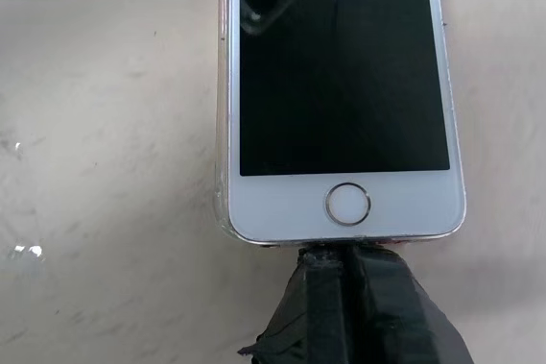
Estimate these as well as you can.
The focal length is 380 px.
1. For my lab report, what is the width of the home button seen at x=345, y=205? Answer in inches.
0.4 inches
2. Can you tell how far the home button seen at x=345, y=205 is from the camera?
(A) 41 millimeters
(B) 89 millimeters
(B) 89 millimeters
